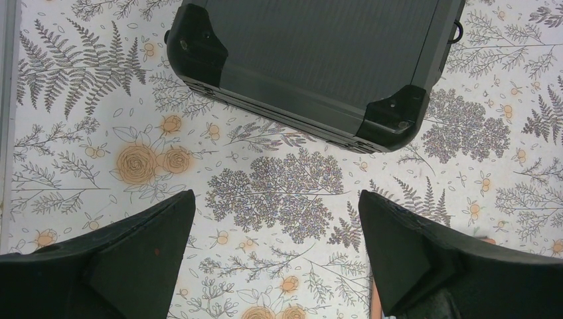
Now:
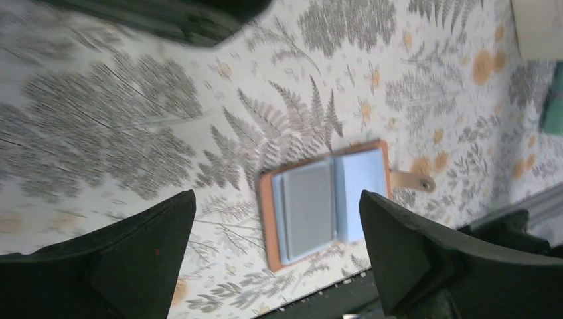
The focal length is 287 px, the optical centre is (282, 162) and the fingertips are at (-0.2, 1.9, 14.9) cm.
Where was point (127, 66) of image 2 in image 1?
[305, 157]
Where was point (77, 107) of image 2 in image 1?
[274, 178]
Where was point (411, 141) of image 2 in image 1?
[523, 247]
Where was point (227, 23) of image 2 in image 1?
[381, 149]
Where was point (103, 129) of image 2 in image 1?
[284, 193]
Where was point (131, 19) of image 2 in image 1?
[316, 134]
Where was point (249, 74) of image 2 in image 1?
[381, 170]
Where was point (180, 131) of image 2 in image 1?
[327, 202]
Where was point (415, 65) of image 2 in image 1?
[530, 178]
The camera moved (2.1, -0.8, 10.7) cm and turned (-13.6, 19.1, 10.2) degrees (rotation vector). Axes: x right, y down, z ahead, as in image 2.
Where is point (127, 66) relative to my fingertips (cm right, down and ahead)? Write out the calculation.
Match in image 1: (305, 157)
Lens distortion: small
With the camera's turn undone = (305, 157) rotated by (13.6, -19.1, -10.2) degrees = (199, 90)
Shift in x = 199 - 127 = 72 px
Pixels from centre = 199 - 282 = -83 px
Depth = (focal length * move right - pixels from centre * move ahead) / shift = (287 * 2.1 - (-83) * 10.7) / 72 = (602.7 - (-888.1)) / 72 = 1490.8 / 72 = 20.7 cm
Right of the camera = (x - centre x) * depth / focal length = (127 - 282) * 20.7 / 287 = -11.2 cm
Down from the camera = (y - centre y) * depth / focal length = (66 - 162) * 20.7 / 287 = -6.9 cm
From the fingertips = (right, down, depth) - fingertips = (-11.2, -6.9, 20.7) - (-0.2, 1.9, 14.9) = (-11.0, -8.8, 5.8) cm
Between the fingers? no
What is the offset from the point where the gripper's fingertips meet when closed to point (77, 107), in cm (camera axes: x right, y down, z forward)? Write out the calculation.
Match in image 1: (274, 178)
Lens distortion: small
With the camera's turn undone = (274, 178) rotated by (13.6, -19.1, -10.2) degrees = (170, 118)
Shift in x = 170 - 77 = 93 px
Pixels from centre = 170 - 282 = -112 px
Depth = (focal length * move right - pixels from centre * move ahead) / shift = (287 * 2.1 - (-112) * 10.7) / 93 = (602.7 - (-1198.4)) / 93 = 1801.1 / 93 = 19.4 cm
Right of the camera ≈ -14.1 cm
Down from the camera ≈ -3.8 cm
From the fingertips = (right, down, depth) - fingertips = (-14.1, -3.8, 19.4) - (-0.2, 1.9, 14.9) = (-13.9, -5.7, 4.5) cm
Between the fingers? no
